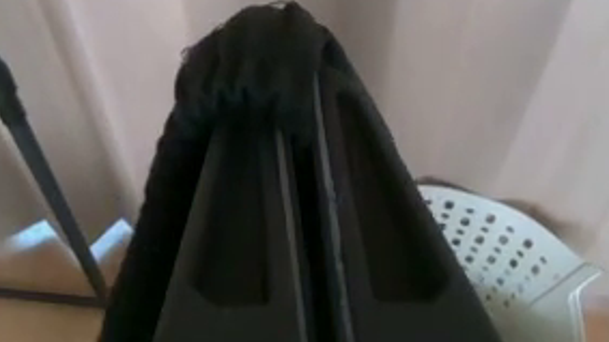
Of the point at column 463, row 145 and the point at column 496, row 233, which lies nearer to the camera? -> the point at column 463, row 145
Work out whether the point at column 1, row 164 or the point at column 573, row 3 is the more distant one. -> The point at column 1, row 164 is deeper.
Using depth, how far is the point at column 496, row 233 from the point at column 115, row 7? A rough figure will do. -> Around 0.8 m, point to point.
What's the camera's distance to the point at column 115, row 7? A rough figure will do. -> 0.9 m.
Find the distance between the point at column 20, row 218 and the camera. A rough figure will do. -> Approximately 1.4 m.
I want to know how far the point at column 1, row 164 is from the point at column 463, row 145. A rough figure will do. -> That's roughly 0.8 m.
